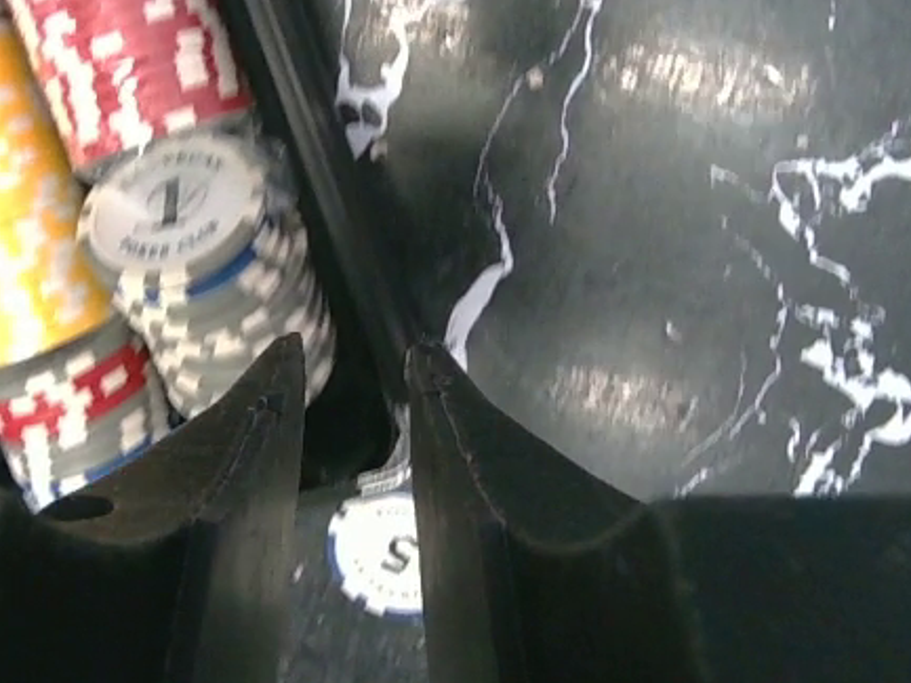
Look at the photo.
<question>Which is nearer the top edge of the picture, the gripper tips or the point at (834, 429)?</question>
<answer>the gripper tips</answer>
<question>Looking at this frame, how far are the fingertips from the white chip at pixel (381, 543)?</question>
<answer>around 0.089 m</answer>
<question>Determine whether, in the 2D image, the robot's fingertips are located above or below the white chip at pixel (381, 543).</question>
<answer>above</answer>
